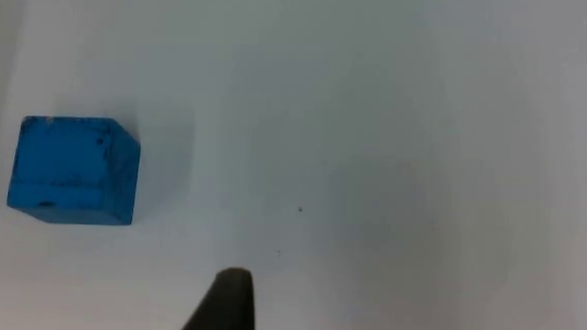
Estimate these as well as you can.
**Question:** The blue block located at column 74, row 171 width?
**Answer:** 6.6 centimetres

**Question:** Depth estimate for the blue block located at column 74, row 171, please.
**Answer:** 32.5 centimetres

